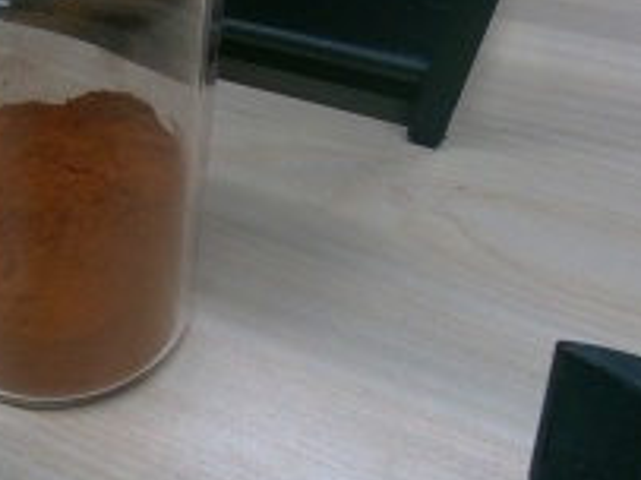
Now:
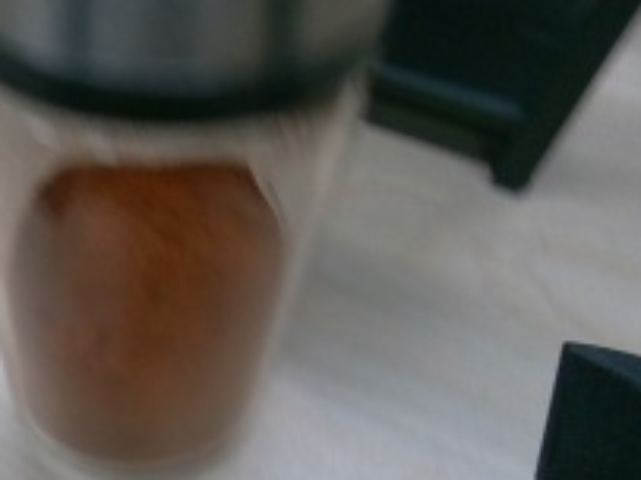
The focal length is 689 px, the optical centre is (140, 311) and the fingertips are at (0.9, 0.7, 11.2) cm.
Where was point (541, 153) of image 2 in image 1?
[452, 109]
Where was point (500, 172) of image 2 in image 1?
[415, 127]
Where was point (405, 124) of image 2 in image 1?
[327, 95]
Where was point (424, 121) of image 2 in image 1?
[339, 85]
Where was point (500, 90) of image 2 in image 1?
[402, 48]
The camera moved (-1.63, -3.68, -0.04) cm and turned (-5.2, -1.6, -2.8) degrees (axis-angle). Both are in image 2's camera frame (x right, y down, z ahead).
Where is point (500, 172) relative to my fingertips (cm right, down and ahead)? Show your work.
Match in image 1: (415, 127)
Lens distortion: small
Without the rotation = (415, 127) rotated by (5.2, 1.6, 2.8) degrees = (456, 70)
Parallax in y = 70 - 172 = -102 px
Pixels from centre = 70 - 311 = -241 px
Depth = (focal length × move down - pixels from centre × move ahead) / parallax = (689 × (-3.68) - (-241) × (-0.04)) / (-102) = (-2535.52 - 9.64) / (-102) = -2545.16 / (-102) = 25.0 cm
Right of the camera = (x - centre x) × depth / focal length = (500 - 140) × 25.0 / 689 = 13.1 cm
Down from the camera = (y - centre y) × depth / focal length = (172 - 311) × 25.0 / 689 = -5.0 cm
Offset = (right, down, depth) - fingertips = (13.1, -5.0, 25.0) - (0.9, 0.7, 11.2) = (12.2, -5.7, 13.8) cm
Between the fingers? no
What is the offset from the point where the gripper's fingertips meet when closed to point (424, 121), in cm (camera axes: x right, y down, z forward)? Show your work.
Match in image 1: (339, 85)
Lens distortion: small
Without the rotation = (339, 85) rotated by (5.2, 1.6, 2.8) degrees = (380, 22)
Parallax in y = 22 - 121 = -99 px
Pixels from centre = 22 - 311 = -289 px
Depth = (focal length × move down - pixels from centre × move ahead) / parallax = (689 × (-3.68) - (-289) × (-0.04)) / (-99) = (-2535.52 - 11.56) / (-99) = -2547.08 / (-99) = 25.7 cm
Right of the camera = (x - centre x) × depth / focal length = (424 - 140) × 25.7 / 689 = 10.6 cm
Down from the camera = (y - centre y) × depth / focal length = (121 - 311) × 25.7 / 689 = -7.1 cm
Offset = (right, down, depth) - fingertips = (10.6, -7.1, 25.7) - (0.9, 0.7, 11.2) = (9.7, -7.8, 14.5) cm
Between the fingers? no
